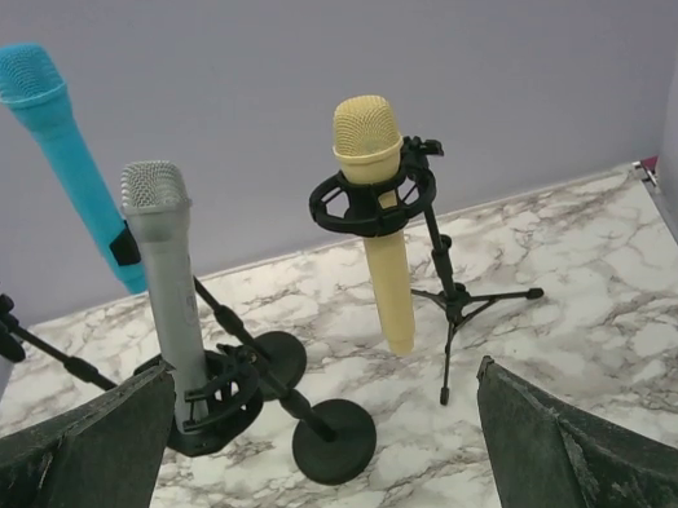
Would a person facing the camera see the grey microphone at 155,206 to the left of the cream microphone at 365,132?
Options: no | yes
no
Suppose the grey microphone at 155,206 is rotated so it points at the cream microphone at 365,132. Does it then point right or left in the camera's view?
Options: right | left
right
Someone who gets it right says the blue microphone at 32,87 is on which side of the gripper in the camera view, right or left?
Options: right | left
left
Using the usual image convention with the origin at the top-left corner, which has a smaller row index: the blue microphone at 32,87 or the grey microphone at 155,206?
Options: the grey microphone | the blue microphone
the blue microphone
